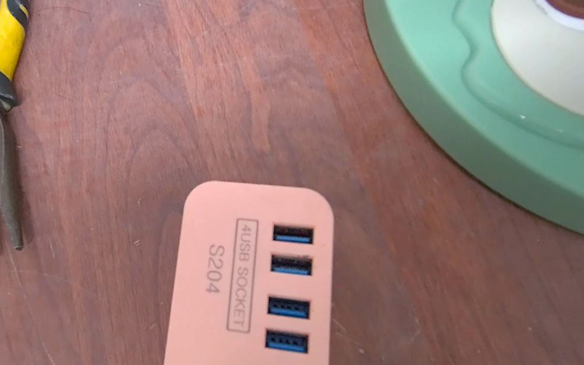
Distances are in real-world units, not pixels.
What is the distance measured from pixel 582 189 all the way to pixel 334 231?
0.079m

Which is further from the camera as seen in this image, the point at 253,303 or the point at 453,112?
the point at 453,112

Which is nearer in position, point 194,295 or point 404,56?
point 194,295

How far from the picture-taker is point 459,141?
175mm

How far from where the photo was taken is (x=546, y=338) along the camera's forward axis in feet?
0.546

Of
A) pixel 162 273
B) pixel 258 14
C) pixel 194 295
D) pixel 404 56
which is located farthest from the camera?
pixel 258 14

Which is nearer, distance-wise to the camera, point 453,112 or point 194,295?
point 194,295

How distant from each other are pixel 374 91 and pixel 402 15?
0.029 meters

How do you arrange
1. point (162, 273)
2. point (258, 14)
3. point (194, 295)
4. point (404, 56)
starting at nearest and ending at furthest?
point (194, 295)
point (162, 273)
point (404, 56)
point (258, 14)

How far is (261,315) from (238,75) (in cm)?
11.7

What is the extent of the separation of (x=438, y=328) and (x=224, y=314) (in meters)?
0.090

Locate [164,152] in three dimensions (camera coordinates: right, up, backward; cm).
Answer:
(-5.9, 1.3, -17.7)

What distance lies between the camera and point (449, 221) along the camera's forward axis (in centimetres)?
17.8

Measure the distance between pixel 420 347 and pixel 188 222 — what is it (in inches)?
3.89

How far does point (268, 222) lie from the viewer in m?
0.122

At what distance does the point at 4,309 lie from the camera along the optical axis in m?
0.144

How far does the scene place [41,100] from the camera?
18.0 centimetres

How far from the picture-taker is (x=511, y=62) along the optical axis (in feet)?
0.563

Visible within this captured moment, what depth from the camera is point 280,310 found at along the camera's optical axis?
114 mm

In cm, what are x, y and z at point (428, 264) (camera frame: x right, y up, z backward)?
(5.0, -3.0, -17.1)

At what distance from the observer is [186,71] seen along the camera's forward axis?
0.632 ft

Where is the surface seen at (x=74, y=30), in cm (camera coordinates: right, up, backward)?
(-11.3, 7.4, -19.6)

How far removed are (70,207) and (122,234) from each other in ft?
0.093
